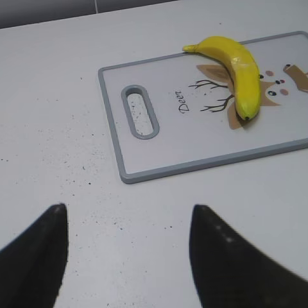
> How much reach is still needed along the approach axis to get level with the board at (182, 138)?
0.290 meters.
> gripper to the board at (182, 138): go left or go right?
Right.
